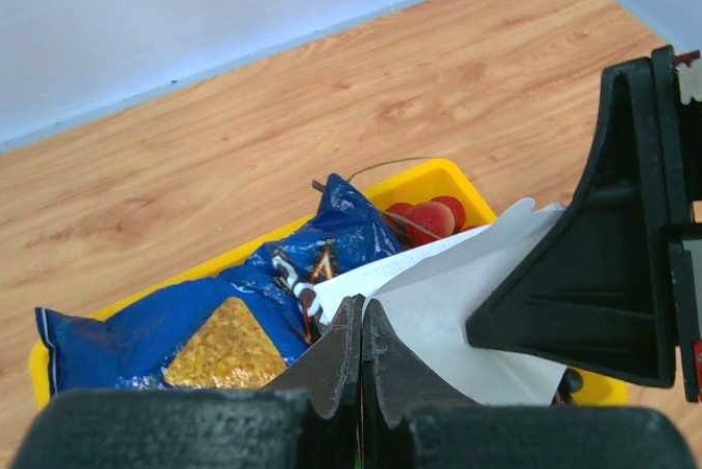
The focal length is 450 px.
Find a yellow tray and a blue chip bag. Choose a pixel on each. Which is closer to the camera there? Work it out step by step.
Yellow tray: at (435, 178), depth ≈ 40.5 cm
Blue chip bag: at (115, 352), depth ≈ 27.0 cm
Comparison: 27.0 < 40.5
Closer to the camera: blue chip bag
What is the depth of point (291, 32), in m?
0.573
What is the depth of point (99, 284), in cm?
41.8
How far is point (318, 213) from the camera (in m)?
0.357
